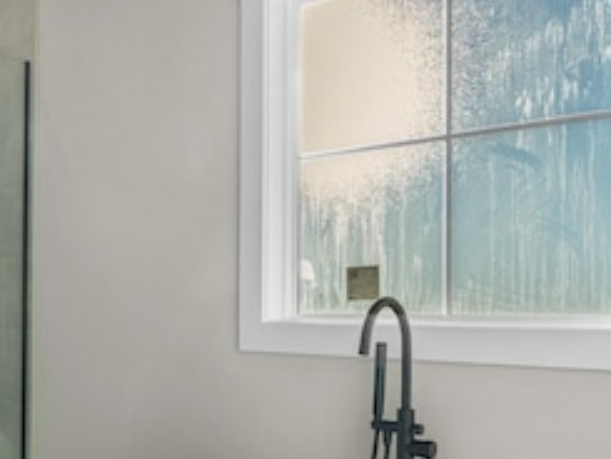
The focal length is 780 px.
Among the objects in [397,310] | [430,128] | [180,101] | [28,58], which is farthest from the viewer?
[28,58]

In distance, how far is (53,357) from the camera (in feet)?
9.53

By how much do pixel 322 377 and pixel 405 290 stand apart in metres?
0.33

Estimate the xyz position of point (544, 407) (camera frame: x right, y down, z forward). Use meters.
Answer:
(0.54, 0.41, 1.86)

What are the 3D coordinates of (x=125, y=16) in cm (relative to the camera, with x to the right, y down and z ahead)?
(-65, -75, 281)

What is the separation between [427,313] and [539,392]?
378 millimetres

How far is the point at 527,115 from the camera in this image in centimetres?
207

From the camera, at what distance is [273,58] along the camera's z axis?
2.43 m

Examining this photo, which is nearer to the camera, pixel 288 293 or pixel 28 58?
pixel 288 293

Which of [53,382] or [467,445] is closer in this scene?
[467,445]

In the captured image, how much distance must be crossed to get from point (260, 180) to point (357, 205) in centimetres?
30

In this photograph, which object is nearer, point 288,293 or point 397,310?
point 397,310

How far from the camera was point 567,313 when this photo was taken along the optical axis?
196 centimetres

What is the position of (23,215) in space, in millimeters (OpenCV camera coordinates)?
(-1136, -56, 3040)

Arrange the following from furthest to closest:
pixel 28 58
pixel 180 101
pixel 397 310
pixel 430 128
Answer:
pixel 28 58 > pixel 180 101 > pixel 430 128 > pixel 397 310

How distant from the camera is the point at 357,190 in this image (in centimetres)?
232

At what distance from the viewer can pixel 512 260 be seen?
205 centimetres

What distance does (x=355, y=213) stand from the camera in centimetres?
231

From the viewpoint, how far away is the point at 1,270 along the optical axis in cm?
296

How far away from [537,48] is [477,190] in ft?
1.20

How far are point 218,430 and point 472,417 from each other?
83cm

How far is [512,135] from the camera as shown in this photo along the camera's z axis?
2.08 metres

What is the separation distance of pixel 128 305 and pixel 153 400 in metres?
0.35
